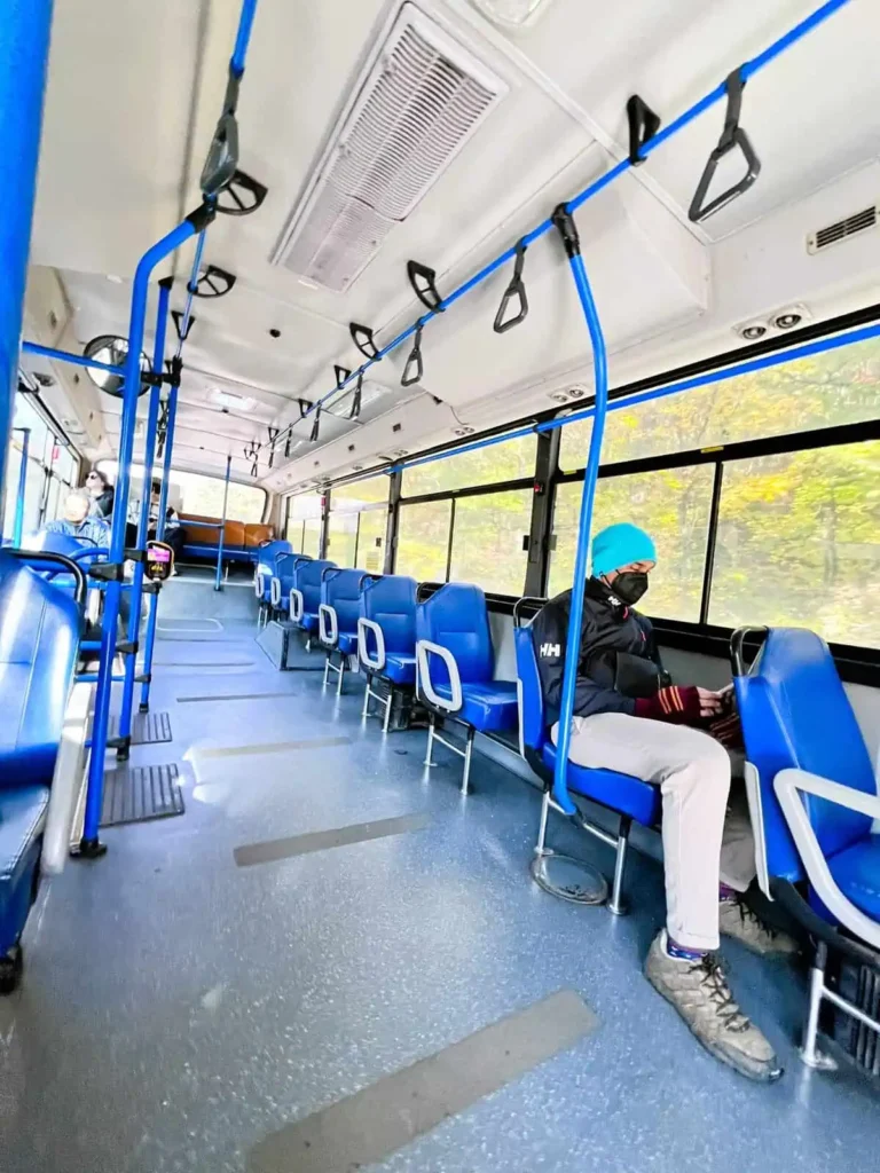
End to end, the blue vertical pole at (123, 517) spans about 1.62 m.
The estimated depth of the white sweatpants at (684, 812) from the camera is 1.21 m.
